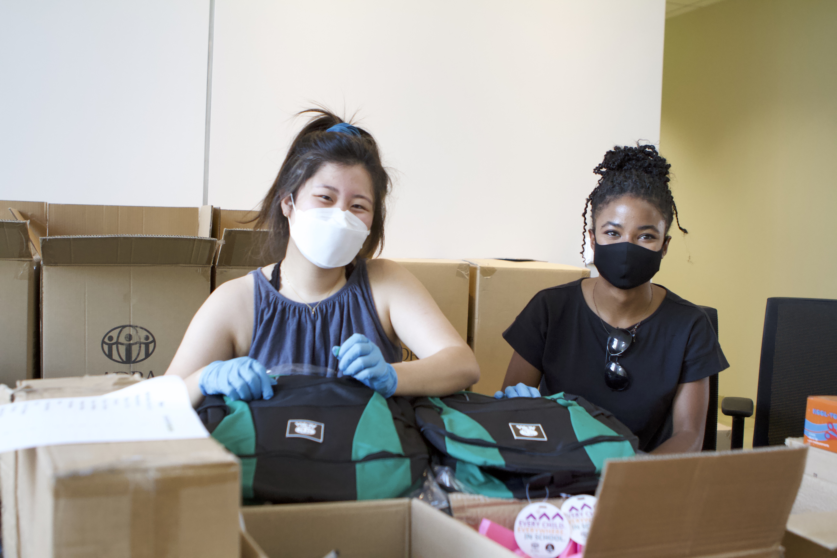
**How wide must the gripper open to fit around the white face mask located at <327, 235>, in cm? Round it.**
about 15 centimetres

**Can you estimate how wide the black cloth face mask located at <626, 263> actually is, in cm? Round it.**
about 15 centimetres

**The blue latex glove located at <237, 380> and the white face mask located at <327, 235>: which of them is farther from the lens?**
the white face mask

